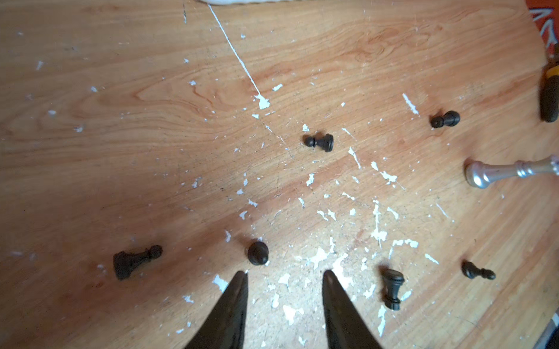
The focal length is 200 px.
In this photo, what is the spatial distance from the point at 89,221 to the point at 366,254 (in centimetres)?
21.0

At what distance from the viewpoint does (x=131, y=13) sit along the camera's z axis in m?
0.152

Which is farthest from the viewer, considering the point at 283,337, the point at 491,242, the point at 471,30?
the point at 471,30

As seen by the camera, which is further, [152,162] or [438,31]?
[438,31]

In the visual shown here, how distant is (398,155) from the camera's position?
0.684 feet

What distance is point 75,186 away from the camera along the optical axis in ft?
0.426

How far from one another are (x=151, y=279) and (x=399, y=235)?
21.1 centimetres

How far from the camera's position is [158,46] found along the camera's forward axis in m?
0.155

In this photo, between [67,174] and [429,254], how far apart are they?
30.6 centimetres

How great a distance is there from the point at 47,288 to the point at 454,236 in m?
0.340

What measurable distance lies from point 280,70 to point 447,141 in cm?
21.4

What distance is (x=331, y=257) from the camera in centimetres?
17.2

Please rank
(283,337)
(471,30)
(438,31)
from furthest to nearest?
(471,30)
(438,31)
(283,337)

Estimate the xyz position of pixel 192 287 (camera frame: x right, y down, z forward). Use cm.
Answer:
(-5.9, 7.2, 14.1)

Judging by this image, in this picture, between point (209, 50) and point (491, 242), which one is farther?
point (491, 242)

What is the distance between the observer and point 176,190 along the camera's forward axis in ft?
0.477

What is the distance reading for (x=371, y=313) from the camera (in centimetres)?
17.6

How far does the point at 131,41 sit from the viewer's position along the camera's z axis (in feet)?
0.491

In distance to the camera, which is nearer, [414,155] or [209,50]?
[209,50]

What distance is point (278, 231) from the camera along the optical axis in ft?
0.532

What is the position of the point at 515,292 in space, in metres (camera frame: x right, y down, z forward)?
(0.275, 0.129, 0.230)

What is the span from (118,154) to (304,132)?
0.142 meters

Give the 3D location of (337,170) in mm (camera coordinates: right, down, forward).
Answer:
(54, -4, 185)
